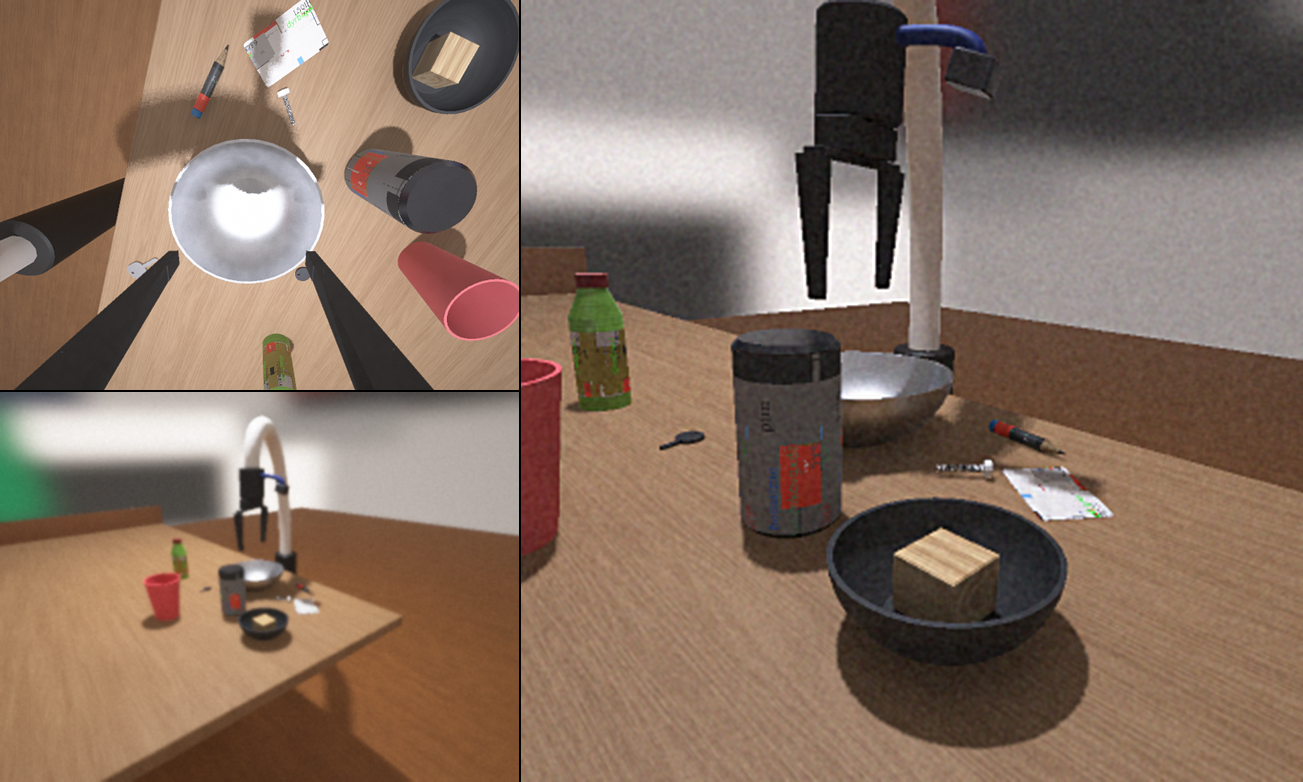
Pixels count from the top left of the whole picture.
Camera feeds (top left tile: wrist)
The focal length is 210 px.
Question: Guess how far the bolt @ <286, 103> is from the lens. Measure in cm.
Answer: ~25.5 centimetres

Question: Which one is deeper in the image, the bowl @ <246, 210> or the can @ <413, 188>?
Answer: The bowl

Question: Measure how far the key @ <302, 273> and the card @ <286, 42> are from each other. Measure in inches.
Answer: ~12.6 inches

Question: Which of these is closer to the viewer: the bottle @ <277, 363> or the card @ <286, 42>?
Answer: The card

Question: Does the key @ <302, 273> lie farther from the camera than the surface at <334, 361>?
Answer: Nope

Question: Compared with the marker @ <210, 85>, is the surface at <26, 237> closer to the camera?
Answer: Nope

